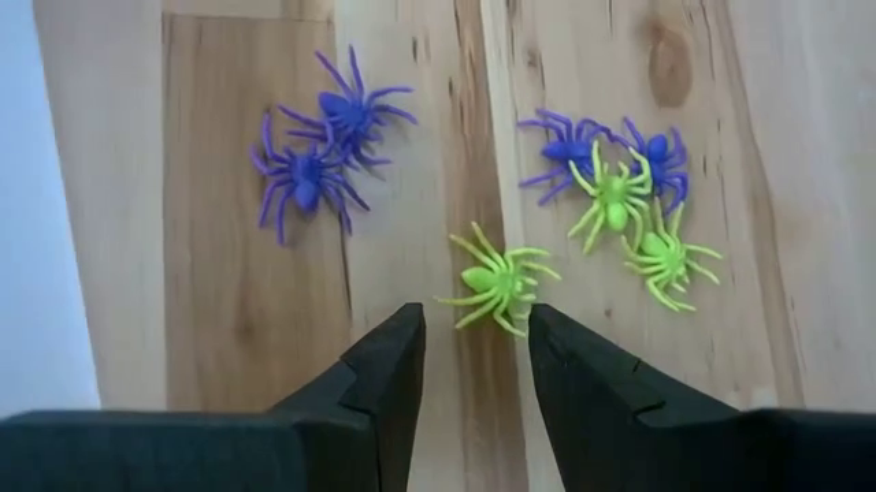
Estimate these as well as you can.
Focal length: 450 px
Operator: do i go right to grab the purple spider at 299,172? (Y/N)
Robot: N.
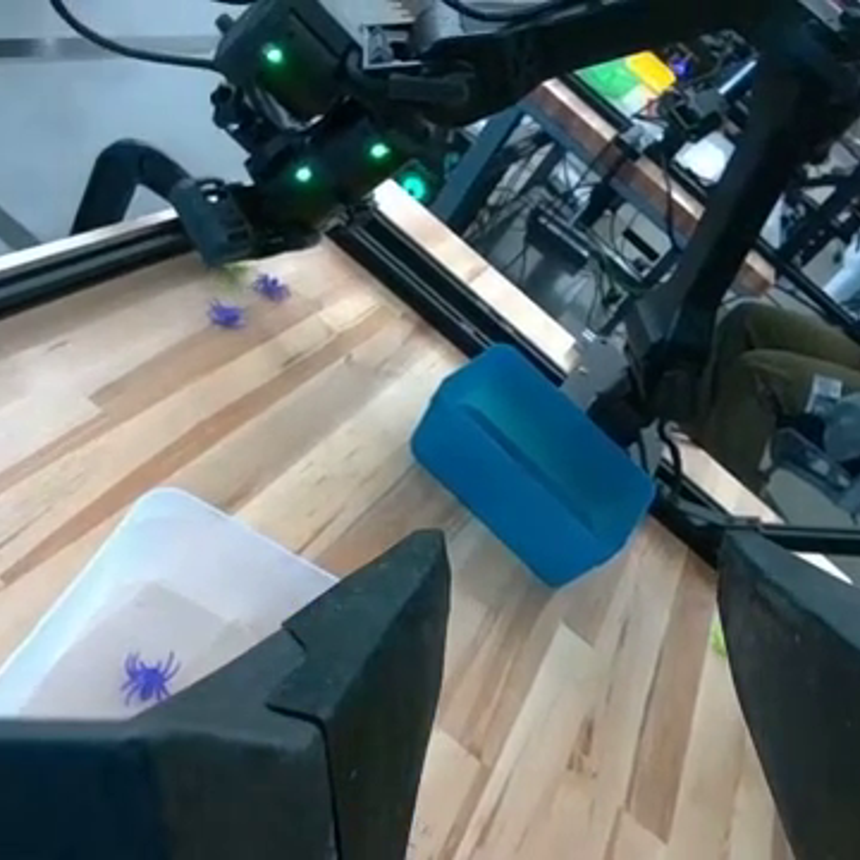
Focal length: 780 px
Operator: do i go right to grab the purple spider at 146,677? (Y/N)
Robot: N.
